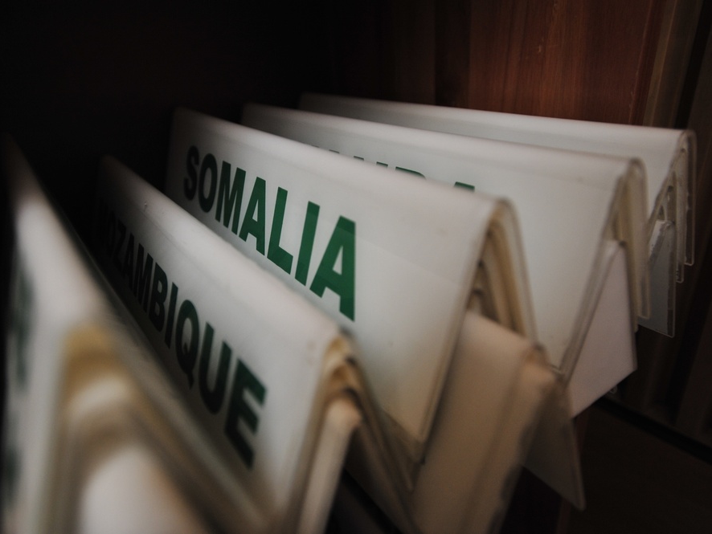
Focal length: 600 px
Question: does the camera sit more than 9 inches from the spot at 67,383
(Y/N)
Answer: N.

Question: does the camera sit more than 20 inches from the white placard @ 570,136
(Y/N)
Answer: N.

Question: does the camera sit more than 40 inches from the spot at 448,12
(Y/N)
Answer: N.

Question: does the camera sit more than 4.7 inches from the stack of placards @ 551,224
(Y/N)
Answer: Y.

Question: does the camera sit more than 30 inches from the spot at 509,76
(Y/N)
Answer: N.

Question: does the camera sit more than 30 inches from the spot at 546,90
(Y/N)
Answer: N.

